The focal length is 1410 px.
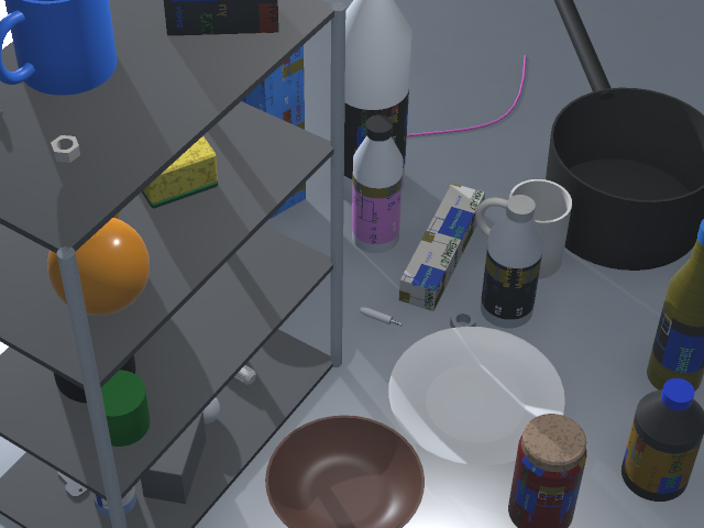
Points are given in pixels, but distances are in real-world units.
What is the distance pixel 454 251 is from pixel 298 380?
0.246 metres

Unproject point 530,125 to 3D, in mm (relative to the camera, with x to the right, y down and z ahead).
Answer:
(233, -180, 1839)

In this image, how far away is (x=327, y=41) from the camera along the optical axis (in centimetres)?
195.7

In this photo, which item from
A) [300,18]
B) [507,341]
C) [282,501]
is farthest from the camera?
[507,341]

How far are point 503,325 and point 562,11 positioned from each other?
443 millimetres

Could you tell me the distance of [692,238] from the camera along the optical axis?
1666 millimetres

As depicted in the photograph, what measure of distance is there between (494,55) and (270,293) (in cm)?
67.7

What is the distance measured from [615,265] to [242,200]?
1.860ft

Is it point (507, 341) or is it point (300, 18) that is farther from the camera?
point (507, 341)

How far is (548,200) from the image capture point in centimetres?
164.9

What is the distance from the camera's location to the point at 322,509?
1.425 metres

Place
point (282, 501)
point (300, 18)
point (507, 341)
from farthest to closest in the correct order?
point (507, 341) > point (282, 501) > point (300, 18)

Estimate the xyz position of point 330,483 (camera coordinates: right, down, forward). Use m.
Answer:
(-0.022, 0.225, 1.447)

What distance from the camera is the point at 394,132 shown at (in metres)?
1.657

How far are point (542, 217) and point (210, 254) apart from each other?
1.862 ft

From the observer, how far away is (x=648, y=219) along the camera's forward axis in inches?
62.95

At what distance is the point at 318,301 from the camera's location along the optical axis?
1624 millimetres

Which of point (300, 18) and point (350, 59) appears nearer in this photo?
point (300, 18)

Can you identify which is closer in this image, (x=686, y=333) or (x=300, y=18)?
(x=300, y=18)

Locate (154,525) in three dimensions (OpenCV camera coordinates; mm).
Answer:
(-197, 261, 1406)

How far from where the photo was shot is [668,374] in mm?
1516

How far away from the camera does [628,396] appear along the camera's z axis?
153.5cm

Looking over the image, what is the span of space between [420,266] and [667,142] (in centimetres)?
37.2
